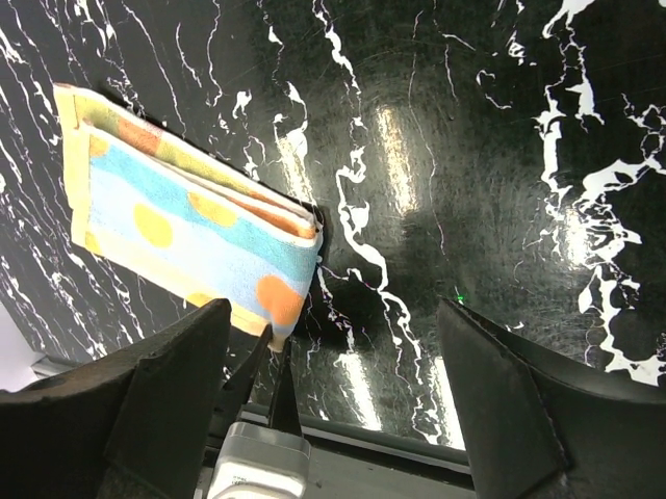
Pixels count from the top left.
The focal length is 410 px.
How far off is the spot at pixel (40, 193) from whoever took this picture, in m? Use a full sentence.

The range from the camera to the spot at pixel (40, 193) is 0.453 m.

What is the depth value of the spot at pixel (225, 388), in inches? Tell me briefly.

The spot at pixel (225, 388) sits 10.8 in from the camera.

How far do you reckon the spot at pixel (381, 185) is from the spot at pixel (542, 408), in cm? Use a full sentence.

The spot at pixel (542, 408) lies at a distance from the spot at pixel (381, 185) of about 18.8 cm.

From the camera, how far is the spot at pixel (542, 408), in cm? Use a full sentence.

Looking through the camera, the spot at pixel (542, 408) is about 7.4 cm away.

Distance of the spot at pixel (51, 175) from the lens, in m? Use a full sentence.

The z-distance from the camera to the spot at pixel (51, 175) is 0.424 m.

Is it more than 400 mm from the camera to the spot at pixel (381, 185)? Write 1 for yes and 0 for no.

0

